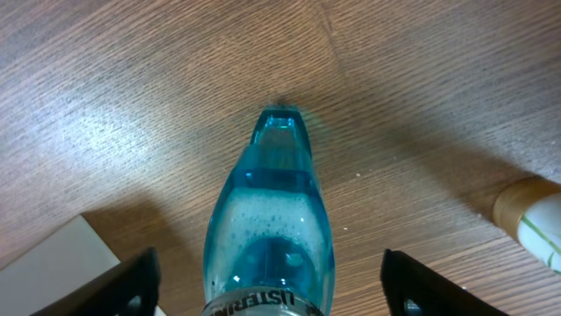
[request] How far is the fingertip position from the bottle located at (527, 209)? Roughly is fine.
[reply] 18 centimetres
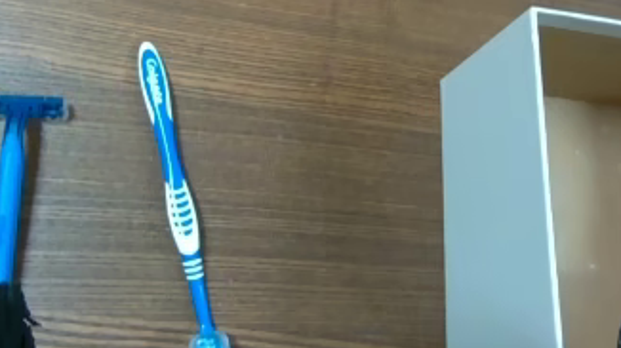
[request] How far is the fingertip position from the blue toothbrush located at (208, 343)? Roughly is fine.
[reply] 22 centimetres
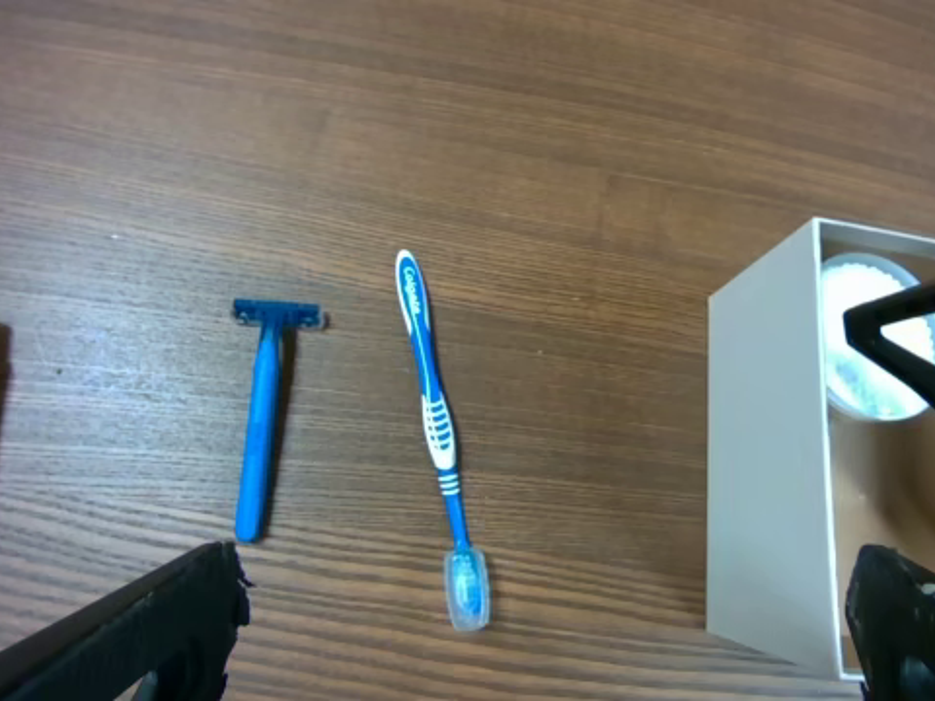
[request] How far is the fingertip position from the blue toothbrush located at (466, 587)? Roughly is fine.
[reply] 20 centimetres
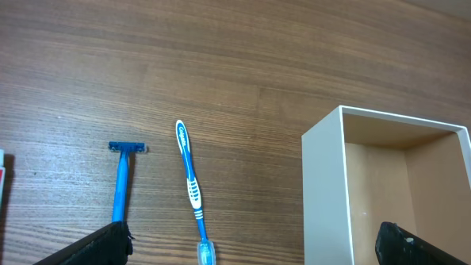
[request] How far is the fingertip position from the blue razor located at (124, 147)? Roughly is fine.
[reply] 26 centimetres
